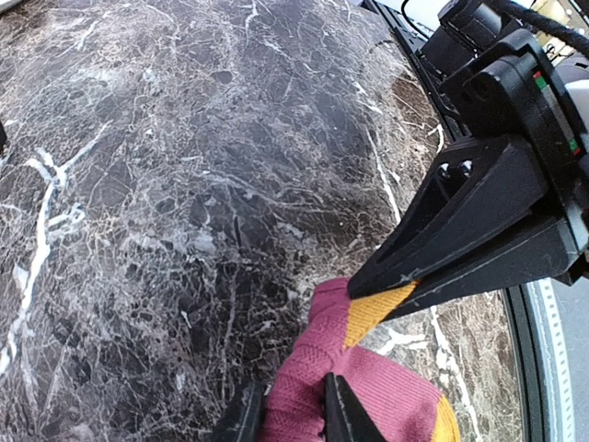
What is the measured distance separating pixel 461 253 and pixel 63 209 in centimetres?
17.5

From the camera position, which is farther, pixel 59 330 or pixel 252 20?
pixel 252 20

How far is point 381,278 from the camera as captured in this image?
101mm

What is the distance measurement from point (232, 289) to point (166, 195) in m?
0.061

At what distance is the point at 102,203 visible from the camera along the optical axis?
14.3 centimetres

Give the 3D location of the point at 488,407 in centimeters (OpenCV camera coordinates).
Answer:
(14.9, 13.7, 17.2)

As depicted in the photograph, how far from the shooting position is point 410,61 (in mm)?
375

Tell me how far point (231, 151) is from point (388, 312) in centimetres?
13.3

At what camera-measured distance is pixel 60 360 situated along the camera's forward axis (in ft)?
0.340

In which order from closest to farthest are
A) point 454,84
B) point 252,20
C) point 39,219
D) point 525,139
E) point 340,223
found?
point 525,139
point 454,84
point 39,219
point 340,223
point 252,20

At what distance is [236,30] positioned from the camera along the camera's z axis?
256mm

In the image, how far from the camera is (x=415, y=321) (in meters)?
0.182

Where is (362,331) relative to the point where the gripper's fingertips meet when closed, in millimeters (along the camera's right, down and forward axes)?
(23, -17, 8)

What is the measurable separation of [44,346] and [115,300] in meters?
0.042

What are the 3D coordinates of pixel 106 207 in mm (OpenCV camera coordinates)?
(-92, -7, 143)

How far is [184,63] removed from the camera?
0.692ft

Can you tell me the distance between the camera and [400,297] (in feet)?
0.324

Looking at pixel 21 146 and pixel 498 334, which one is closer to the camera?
pixel 21 146

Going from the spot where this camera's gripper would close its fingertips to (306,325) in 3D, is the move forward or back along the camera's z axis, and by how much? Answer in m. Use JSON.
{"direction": "forward", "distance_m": 0.063}

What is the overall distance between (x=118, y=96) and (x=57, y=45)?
0.089 metres

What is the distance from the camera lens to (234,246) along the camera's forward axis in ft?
0.529

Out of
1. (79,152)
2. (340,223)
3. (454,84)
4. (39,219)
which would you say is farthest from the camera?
(340,223)

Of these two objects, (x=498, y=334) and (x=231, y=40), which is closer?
(x=498, y=334)

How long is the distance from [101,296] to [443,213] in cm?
14.3

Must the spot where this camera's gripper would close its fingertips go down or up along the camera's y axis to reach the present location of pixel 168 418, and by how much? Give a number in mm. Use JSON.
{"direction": "down", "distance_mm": 31}

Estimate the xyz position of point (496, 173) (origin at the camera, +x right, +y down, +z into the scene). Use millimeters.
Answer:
(62, -14, 78)

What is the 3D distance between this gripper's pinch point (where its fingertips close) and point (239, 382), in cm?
4.9
